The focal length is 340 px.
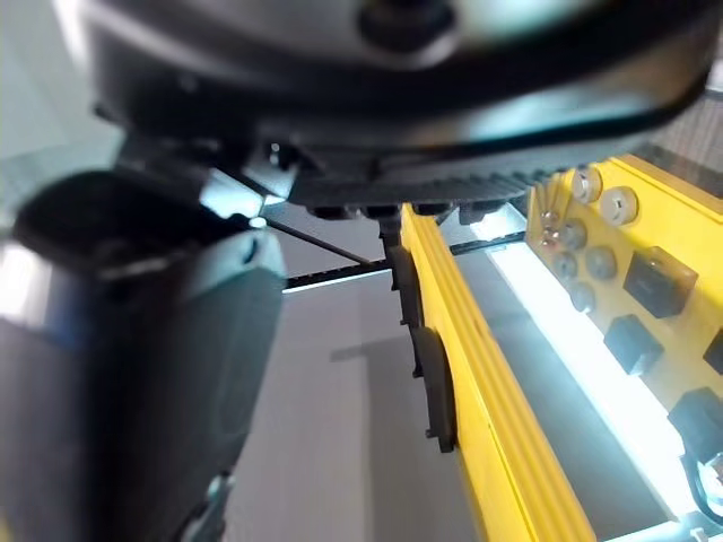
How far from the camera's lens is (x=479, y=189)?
6.7 cm

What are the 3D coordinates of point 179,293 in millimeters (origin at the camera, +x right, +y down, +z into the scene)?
(-28, 2, 51)

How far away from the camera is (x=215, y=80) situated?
46mm

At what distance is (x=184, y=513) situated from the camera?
66 mm

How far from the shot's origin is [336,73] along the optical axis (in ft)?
0.148

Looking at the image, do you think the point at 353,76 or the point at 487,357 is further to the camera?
the point at 487,357

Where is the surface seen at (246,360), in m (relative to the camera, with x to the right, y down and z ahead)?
(-0.025, 0.017, 0.070)

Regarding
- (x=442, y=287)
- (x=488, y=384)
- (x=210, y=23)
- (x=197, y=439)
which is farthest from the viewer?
(x=442, y=287)

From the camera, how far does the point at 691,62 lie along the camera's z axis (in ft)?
0.141

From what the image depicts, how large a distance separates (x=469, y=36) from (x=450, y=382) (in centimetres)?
49.5

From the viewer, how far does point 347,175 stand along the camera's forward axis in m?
0.063

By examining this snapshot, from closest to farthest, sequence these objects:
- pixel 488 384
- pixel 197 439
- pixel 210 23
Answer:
pixel 210 23 → pixel 197 439 → pixel 488 384

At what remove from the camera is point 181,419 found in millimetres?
58

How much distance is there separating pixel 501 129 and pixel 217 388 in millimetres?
65

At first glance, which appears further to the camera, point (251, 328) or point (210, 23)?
point (251, 328)

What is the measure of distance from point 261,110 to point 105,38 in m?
0.022

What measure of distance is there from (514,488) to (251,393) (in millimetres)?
311

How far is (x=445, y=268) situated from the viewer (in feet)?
1.668

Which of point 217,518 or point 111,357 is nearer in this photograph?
point 111,357

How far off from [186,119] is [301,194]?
0.025 metres

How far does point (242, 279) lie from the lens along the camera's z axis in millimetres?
62

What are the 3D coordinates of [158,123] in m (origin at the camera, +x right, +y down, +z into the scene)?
(-0.032, -0.023, 0.052)
